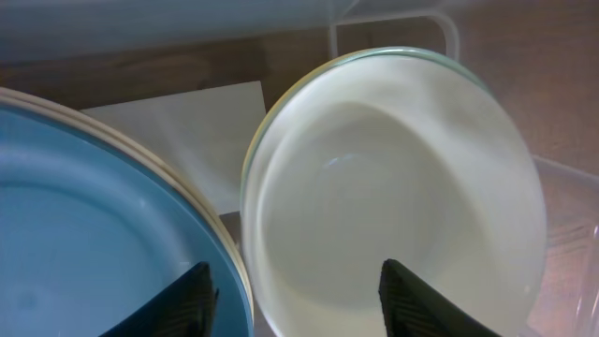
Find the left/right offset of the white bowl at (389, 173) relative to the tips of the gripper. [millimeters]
Right: 51 mm
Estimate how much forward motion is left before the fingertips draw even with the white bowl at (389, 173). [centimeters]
8.4 cm
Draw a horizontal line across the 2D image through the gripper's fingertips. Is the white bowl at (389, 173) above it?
Yes
